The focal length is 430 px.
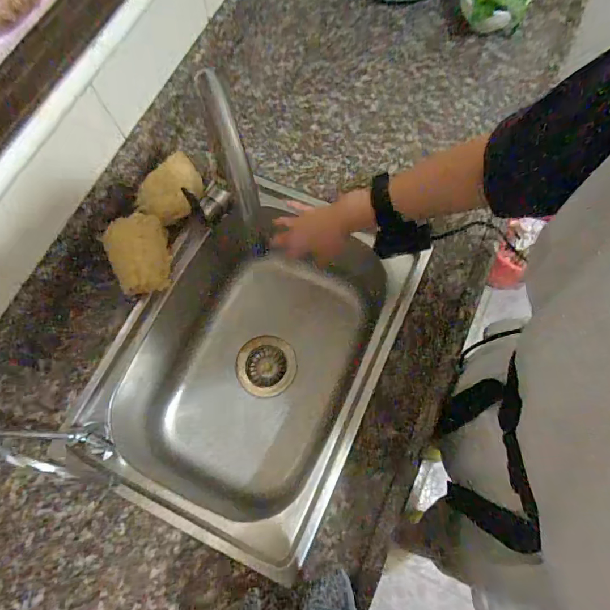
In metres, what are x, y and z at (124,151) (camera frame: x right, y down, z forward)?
(-0.264, -0.225, 0.632)

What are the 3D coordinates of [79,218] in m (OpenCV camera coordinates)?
(-0.308, -0.118, 0.589)

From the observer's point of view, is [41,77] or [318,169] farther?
[318,169]

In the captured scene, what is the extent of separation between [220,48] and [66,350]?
21.42 inches

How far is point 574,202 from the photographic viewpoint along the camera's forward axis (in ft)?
1.049

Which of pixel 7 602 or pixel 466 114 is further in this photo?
pixel 466 114

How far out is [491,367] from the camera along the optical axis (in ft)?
1.597

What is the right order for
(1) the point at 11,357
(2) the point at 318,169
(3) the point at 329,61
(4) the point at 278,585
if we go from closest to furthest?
1. (4) the point at 278,585
2. (1) the point at 11,357
3. (2) the point at 318,169
4. (3) the point at 329,61

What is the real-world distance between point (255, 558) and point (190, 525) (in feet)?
0.287

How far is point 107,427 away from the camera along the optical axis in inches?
22.91

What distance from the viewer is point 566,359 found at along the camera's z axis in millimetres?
320

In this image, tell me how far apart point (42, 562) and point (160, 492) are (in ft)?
0.490

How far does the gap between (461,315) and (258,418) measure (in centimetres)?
38.7

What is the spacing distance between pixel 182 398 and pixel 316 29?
697 mm

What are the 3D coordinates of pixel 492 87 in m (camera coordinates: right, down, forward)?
(0.308, -0.357, 0.709)

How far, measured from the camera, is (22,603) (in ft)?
1.635

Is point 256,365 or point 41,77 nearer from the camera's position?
point 41,77

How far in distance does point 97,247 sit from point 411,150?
1.608ft

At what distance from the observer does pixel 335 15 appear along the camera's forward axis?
2.569ft

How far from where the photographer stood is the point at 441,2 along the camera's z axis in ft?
2.498

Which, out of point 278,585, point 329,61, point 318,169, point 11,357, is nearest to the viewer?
point 278,585

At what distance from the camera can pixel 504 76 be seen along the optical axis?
718mm

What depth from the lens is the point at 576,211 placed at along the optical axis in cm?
31.5
